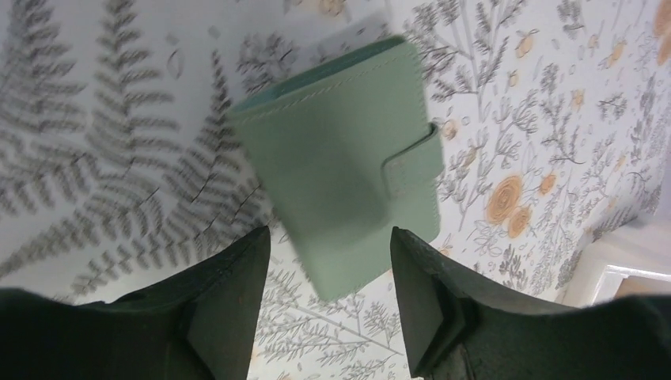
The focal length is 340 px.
[request] distance camera the card holder near <347, 158>
(A) 8.7 cm (B) 13.5 cm
[reply] (B)
[request] What's the spatial distance between the card holder near <347, 158> and the spot at <118, 47>?
(A) 4.3 cm (B) 31.5 cm (C) 8.3 cm (D) 16.2 cm
[reply] (C)
[request] At what distance from the camera does the spot at <118, 47> appear?
(A) 10.1 cm (B) 20.0 cm
[reply] (A)
